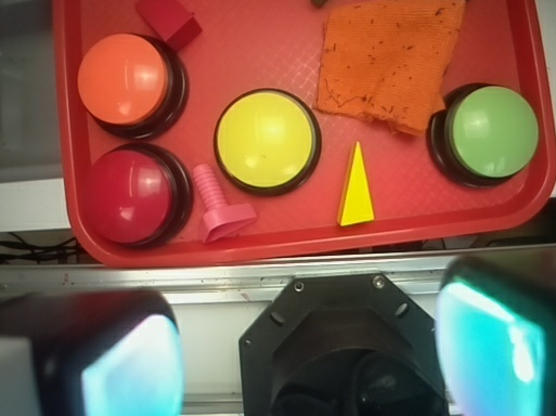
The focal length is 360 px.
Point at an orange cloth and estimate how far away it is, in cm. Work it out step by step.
Position in the image: (389, 61)
Edges: (324, 40), (445, 69)
Size in pixels = √((445 - 324)² + (69 - 40)²) = 124 px
Actual size ≈ 9.6 cm
Distance from the camera = focal length · actual size / size in pixels = 360 · 9.6 / 124 = 27.9 cm
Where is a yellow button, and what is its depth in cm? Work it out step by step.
Position in the image: (267, 141)
Edges: (214, 141), (320, 141)
Size in pixels = 320 - 214 = 106 px
Actual size ≈ 8.1 cm
Distance from the camera = focal length · actual size / size in pixels = 360 · 8.1 / 106 = 27.5 cm
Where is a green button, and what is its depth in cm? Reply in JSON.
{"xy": [489, 131], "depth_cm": 26.8}
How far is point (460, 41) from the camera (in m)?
0.303
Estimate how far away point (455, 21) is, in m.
0.247
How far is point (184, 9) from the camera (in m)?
0.275
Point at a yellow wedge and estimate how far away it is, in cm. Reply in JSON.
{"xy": [356, 192], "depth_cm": 27.7}
